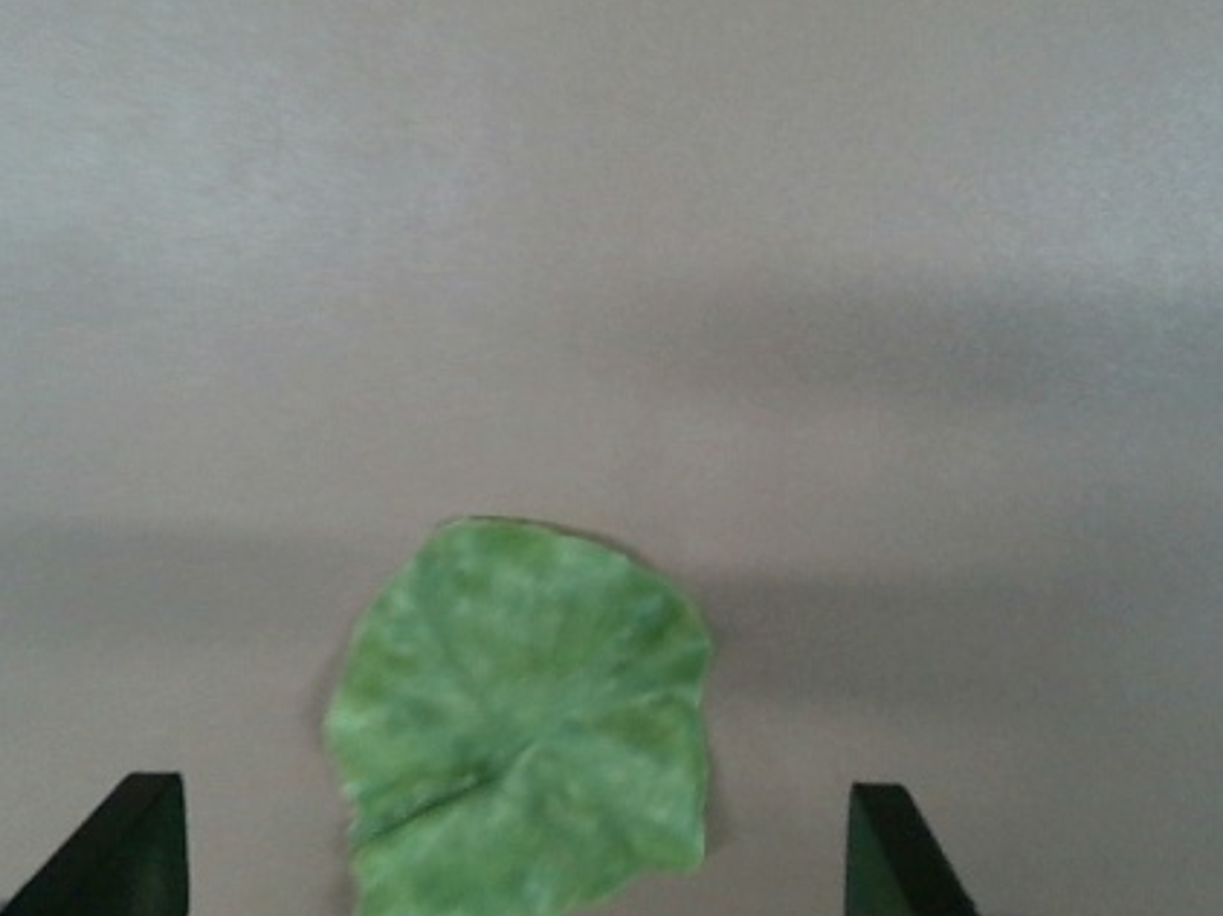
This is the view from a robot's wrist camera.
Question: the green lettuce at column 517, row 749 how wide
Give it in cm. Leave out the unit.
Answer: 11.4

